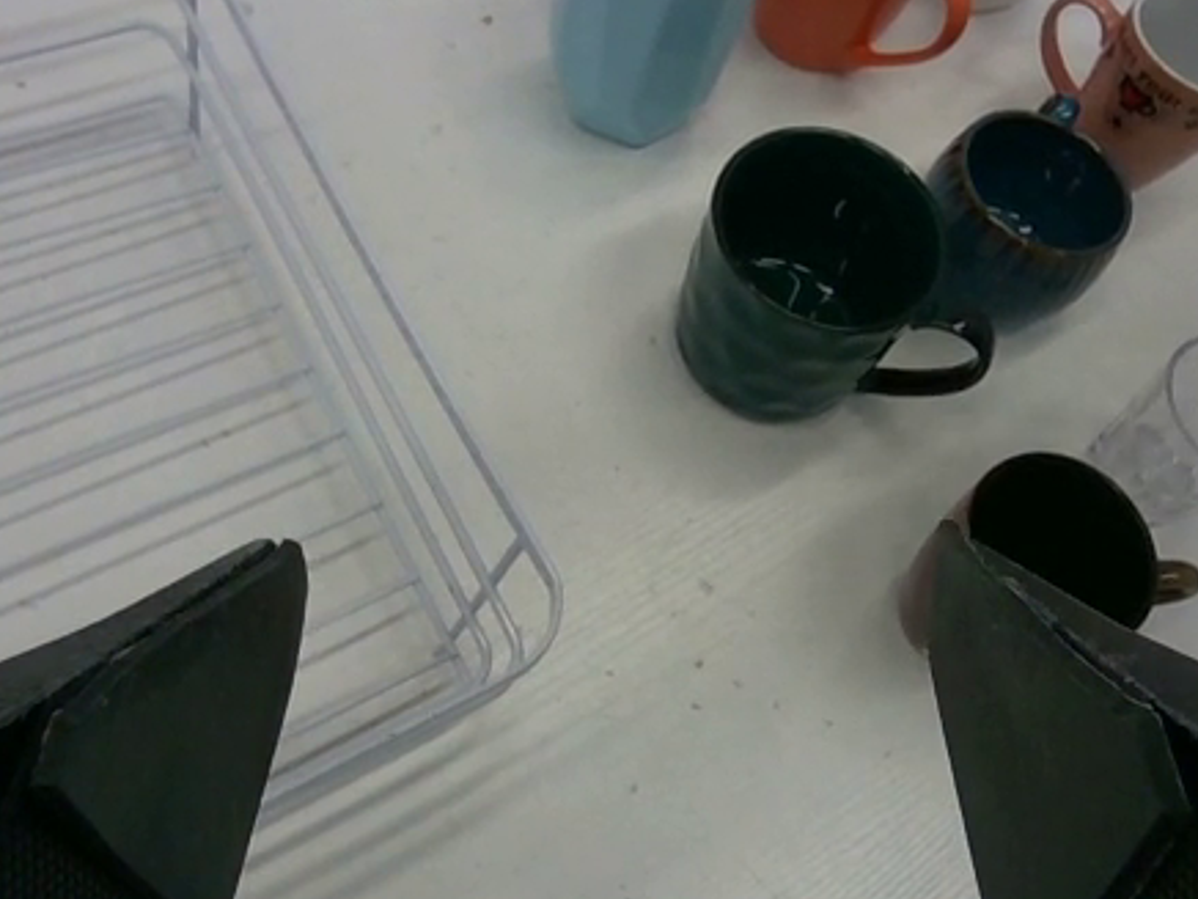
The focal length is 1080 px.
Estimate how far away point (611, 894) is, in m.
0.351
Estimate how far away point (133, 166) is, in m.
0.432
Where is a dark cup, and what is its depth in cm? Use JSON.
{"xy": [814, 262], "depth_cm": 45.5}
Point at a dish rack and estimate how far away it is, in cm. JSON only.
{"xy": [92, 345], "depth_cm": 39.6}
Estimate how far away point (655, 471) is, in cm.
41.9
